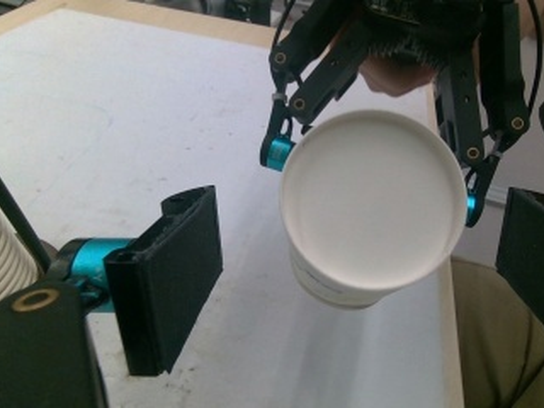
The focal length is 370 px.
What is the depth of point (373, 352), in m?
0.220
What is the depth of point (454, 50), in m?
0.156
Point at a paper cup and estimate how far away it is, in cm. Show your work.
Location: (374, 191)
Endpoints: (283, 224), (465, 188)
Apparent size = sqrt((465 - 283)^2 + (224 - 188)^2) = 186 px
True size: about 6.1 cm
Distance = focal length * true size / apparent size = 370 * 6.1 / 186 = 12.1 cm
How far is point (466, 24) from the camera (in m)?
0.150
